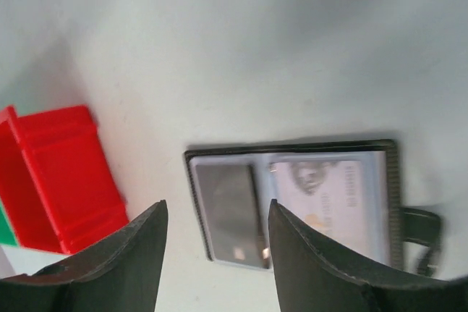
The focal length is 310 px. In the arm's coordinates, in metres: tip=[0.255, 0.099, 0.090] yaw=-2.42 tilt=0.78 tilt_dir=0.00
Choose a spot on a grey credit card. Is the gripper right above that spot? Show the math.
Grey credit card: at (225, 180)
Spot straight below the gripper: (290, 159)
Offset right in the image ≈ -0.052 m
Offset up in the image ≈ -0.029 m
Image right, in the arm's axes = (cos(yaw), sin(yaw)) = (cos(-2.42), sin(-2.42)) = (-0.751, -0.661)
Image up, in the arm's axes = (-sin(yaw), cos(yaw)) = (0.661, -0.751)
Move = offset right · image right + offset up · image up = -0.052 · (-0.751, -0.661) + (-0.029) · (0.661, -0.751) = (0.020, 0.056) m
Target = tip + move = (0.255, 0.099) + (0.020, 0.056) = (0.275, 0.155) m
Length of the move = √(0.020² + 0.056²) = 0.059 m
Lined up (within 0.02 m)? 0.059 ≥ 0.02, so no
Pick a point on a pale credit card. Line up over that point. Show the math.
Pale credit card: at (320, 187)
Spot straight below the gripper: (290, 159)
Offset right in the image ≈ 0.022 m
Offset up in the image ≈ -0.015 m
Image right, in the arm's axes = (cos(yaw), sin(yaw)) = (cos(-2.42), sin(-2.42)) = (-0.751, -0.661)
Image up, in the arm's axes = (-sin(yaw), cos(yaw)) = (0.661, -0.751)
Move = offset right · image right + offset up · image up = 0.022 · (-0.751, -0.661) + (-0.015) · (0.661, -0.751) = (-0.026, -0.003) m
Target = tip + move = (0.255, 0.099) + (-0.026, -0.003) = (0.229, 0.096) m
Length of the move = √((-0.026)² + (-0.003)²) = 0.026 m
Already lined up (within 0.02 m)? 0.026 ≥ 0.02, so no
